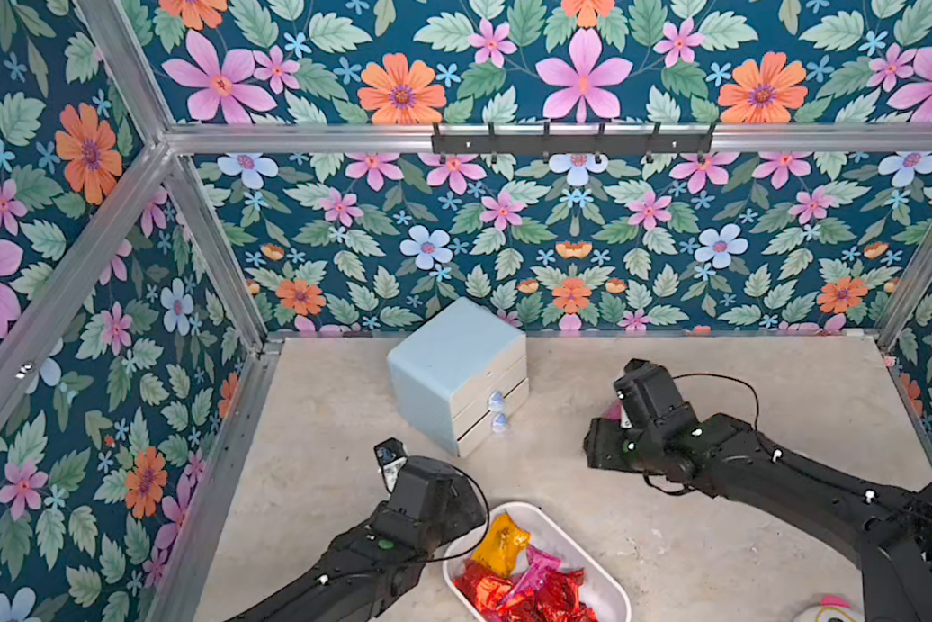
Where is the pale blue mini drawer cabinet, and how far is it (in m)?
(464, 371), 0.978 m
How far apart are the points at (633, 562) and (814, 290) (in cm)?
62.0
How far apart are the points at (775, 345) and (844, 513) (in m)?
0.750
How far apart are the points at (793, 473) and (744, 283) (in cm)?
66.8
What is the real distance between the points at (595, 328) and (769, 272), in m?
0.327
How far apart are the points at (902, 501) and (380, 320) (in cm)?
95.2
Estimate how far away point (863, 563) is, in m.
0.502
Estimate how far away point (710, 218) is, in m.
1.082
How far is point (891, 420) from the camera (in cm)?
111.7
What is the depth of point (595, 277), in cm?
116.8
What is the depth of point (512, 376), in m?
1.035
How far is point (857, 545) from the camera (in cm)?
51.5
